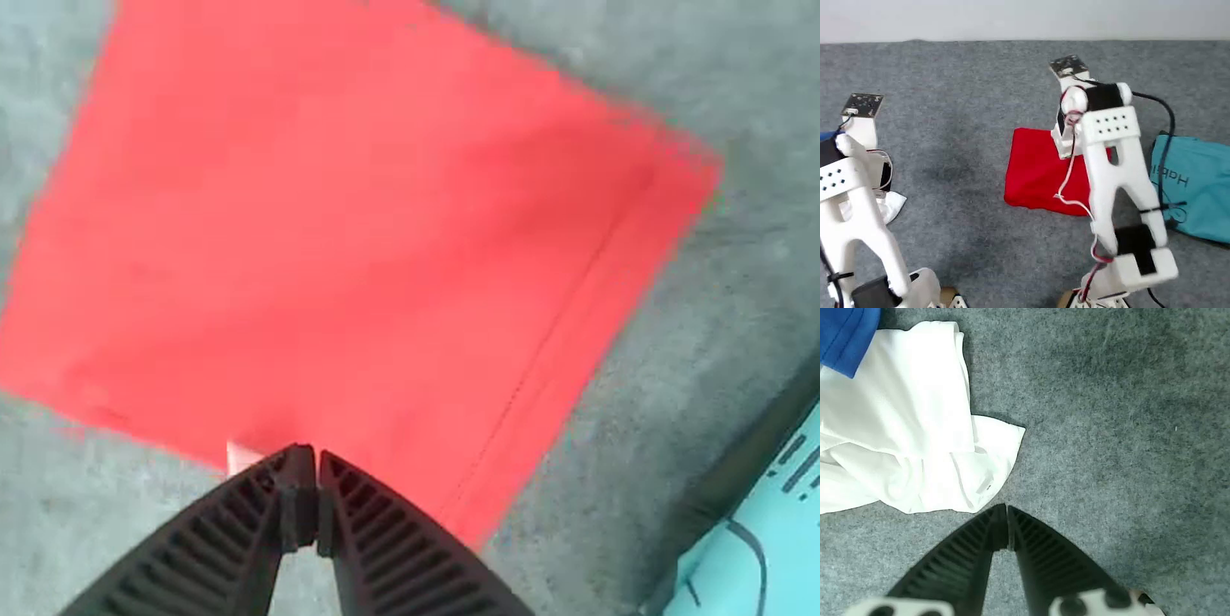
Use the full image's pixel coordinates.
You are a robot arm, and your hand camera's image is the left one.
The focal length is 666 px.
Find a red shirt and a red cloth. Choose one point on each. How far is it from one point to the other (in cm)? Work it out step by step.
Red shirt: at (316, 236), depth ≈ 21.8 cm
Red cloth: at (464, 297), depth ≈ 22.4 cm
Difference across the image ≈ 5.3 cm
Depth difference = 22.4 - 21.8 = 0.6 cm
Total distance = sqrt(difference across the image^2 + depth difference^2) = sqrt(5.3^2 + 0.6^2) = 5.3 cm
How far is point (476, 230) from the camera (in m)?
0.22
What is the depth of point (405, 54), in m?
0.20
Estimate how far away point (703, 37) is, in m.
0.20
